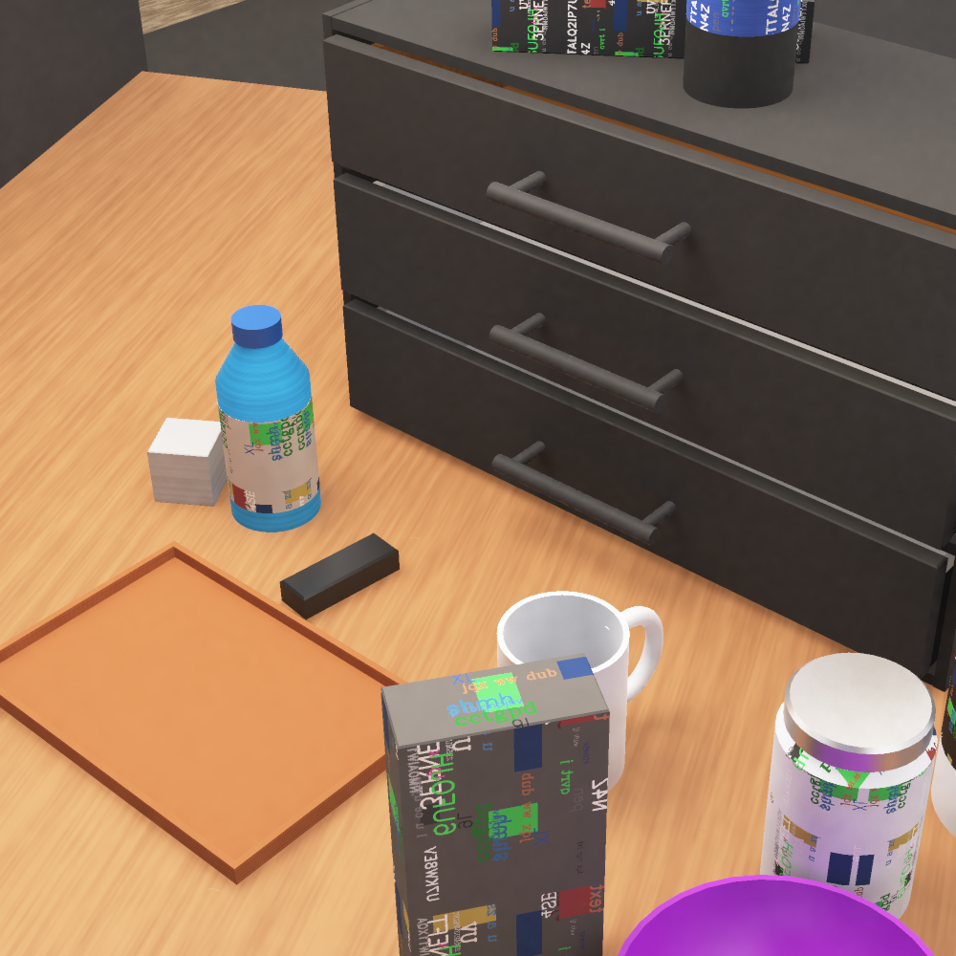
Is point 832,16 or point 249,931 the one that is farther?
point 832,16

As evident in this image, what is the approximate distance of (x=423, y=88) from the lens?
1.022 m

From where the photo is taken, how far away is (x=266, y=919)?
33.74 inches

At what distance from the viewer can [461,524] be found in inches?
43.92

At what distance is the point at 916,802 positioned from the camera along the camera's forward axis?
0.793 m

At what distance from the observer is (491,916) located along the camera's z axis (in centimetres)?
77.5

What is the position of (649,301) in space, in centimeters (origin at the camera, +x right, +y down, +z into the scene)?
(9.5, -9.8, 97.9)

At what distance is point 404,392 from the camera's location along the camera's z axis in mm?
1165

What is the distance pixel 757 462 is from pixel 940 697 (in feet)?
0.541

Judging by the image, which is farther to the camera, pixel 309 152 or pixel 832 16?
pixel 832 16

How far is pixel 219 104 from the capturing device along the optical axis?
5.461 feet

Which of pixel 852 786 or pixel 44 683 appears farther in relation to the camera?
pixel 44 683

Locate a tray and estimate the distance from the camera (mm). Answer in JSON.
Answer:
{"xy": [202, 706], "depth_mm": 978}

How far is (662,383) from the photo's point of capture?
0.976 meters

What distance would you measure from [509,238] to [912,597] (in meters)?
0.313

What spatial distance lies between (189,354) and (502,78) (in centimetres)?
39.8

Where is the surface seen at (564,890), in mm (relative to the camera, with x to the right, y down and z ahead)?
(38, 182, 776)

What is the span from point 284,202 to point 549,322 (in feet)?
1.697

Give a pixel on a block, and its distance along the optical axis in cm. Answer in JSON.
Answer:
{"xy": [339, 575], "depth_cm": 104.7}
